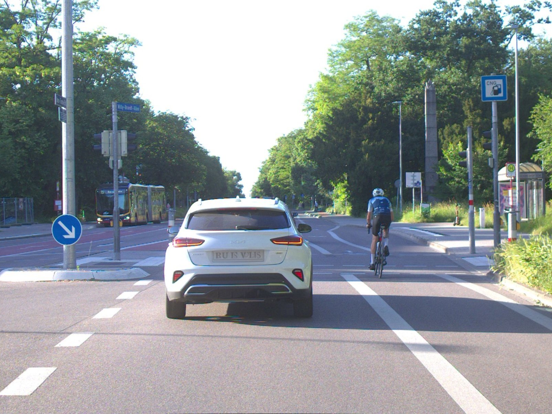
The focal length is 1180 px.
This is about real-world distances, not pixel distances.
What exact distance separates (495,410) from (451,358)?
99.6 inches

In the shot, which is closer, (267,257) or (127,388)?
(127,388)

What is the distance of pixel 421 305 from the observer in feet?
52.6

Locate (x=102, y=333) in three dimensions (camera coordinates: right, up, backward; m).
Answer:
(-1.92, -1.39, -13.00)

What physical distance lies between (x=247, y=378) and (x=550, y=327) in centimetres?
500

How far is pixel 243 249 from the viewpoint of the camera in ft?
43.9

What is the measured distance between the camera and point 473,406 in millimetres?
8612

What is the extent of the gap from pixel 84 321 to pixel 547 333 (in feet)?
18.0

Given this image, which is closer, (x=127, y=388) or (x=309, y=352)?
(x=127, y=388)

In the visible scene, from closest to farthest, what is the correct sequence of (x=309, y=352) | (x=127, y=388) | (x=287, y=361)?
1. (x=127, y=388)
2. (x=287, y=361)
3. (x=309, y=352)

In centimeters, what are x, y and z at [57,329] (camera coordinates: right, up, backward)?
(-250, -139, -1349)

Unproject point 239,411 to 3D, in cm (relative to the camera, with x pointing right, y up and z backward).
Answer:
(-25, -141, -822)

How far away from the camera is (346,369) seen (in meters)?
10.2

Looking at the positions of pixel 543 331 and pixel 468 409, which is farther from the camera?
pixel 543 331

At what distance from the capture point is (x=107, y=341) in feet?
39.9

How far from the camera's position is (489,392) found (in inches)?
367

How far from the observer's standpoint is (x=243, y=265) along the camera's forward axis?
13394 mm

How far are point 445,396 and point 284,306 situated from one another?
520 centimetres

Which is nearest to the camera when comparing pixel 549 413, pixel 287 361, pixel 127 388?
pixel 549 413

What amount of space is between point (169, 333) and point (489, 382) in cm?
424

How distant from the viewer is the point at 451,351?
11.5 m

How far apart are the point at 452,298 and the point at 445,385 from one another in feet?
25.0

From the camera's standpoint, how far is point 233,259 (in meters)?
13.4
